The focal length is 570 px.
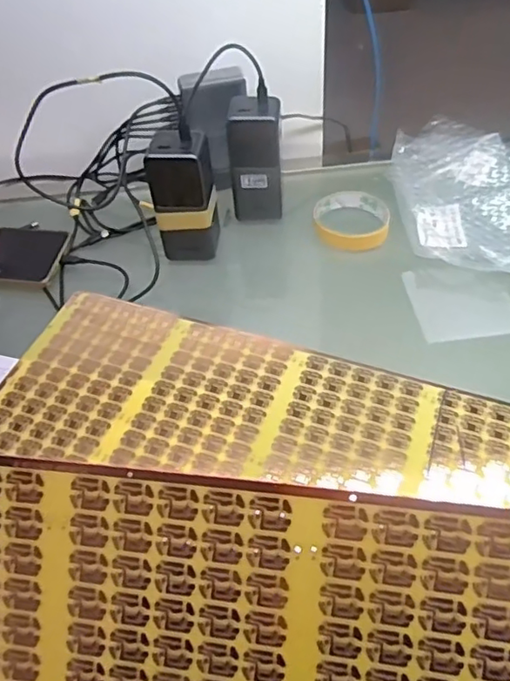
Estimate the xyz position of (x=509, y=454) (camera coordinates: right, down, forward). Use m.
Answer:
(0.195, 0.086, 0.437)

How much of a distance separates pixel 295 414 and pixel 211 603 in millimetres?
218

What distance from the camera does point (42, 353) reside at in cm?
52.1

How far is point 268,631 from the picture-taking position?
0.260 meters

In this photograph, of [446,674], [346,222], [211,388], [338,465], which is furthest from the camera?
[346,222]

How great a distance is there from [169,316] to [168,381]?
75mm

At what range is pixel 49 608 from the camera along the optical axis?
0.926 ft

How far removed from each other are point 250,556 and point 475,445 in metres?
0.253

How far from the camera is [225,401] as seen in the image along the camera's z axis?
0.481m

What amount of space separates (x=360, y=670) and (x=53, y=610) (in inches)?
5.57

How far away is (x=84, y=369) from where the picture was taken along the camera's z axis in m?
0.509

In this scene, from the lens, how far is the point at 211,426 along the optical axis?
0.467 metres

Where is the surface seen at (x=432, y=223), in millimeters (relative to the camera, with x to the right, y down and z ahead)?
(192, -128, 606)

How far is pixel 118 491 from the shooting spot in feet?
0.883

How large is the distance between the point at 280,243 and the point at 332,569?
1.713 feet

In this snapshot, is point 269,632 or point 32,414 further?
point 32,414

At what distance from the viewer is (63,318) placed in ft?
1.803

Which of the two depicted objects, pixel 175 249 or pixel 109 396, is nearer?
pixel 109 396

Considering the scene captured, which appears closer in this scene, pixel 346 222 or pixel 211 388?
pixel 211 388

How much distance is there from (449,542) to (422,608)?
0.100ft

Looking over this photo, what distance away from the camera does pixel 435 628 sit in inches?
9.60

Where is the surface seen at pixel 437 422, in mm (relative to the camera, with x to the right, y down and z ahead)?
(146, 65, 457)

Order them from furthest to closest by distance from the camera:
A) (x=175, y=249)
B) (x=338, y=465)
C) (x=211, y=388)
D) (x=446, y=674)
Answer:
(x=175, y=249) > (x=211, y=388) > (x=338, y=465) > (x=446, y=674)
